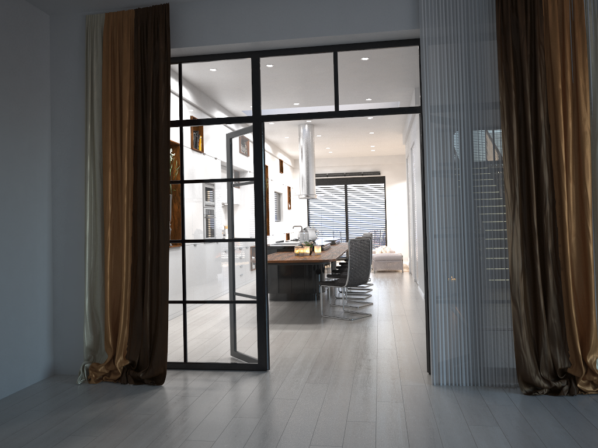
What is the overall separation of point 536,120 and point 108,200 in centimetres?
335

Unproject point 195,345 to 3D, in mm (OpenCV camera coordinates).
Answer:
(-887, 1158, 4430)

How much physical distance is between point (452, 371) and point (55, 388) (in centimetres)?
302

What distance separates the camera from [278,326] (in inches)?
245

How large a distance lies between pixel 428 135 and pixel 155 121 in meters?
2.17

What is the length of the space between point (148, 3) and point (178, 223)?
185 cm

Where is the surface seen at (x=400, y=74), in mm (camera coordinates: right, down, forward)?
(825, -1109, 4213)

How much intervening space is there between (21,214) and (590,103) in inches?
171

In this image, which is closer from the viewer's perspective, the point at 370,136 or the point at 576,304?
the point at 576,304

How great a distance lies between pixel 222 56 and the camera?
14.6 ft

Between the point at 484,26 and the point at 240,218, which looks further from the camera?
the point at 240,218

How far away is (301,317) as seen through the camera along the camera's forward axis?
6.75 m

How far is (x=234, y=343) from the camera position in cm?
438

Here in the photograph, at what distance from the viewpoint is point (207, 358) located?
441 centimetres

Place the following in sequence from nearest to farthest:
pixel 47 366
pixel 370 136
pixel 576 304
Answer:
pixel 576 304
pixel 47 366
pixel 370 136

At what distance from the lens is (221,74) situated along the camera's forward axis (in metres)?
4.45

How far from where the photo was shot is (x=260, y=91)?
14.4 ft

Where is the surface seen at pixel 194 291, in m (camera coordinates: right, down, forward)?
(-0.90, 0.70, 4.44)

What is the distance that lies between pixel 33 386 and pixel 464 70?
412 cm

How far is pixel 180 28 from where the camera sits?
4.28 metres

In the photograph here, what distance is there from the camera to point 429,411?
3.32 m

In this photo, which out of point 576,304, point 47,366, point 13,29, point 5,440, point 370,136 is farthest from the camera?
point 370,136

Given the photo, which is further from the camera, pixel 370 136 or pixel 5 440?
pixel 370 136
